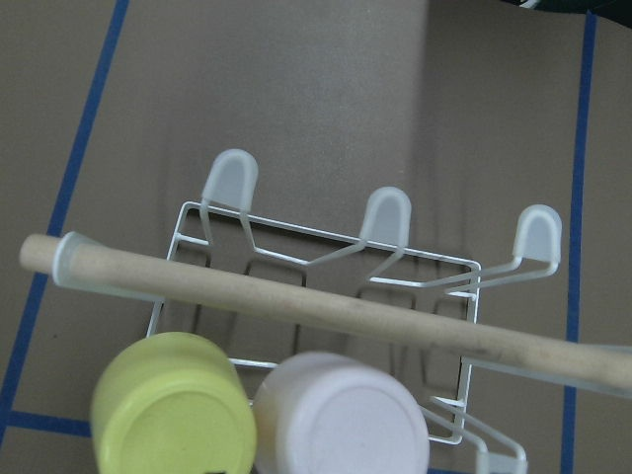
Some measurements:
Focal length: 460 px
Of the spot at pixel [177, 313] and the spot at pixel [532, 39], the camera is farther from the spot at pixel [532, 39].
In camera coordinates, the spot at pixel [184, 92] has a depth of 363 mm.
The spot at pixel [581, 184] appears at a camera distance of 381 mm.
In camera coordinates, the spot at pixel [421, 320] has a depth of 171 mm.
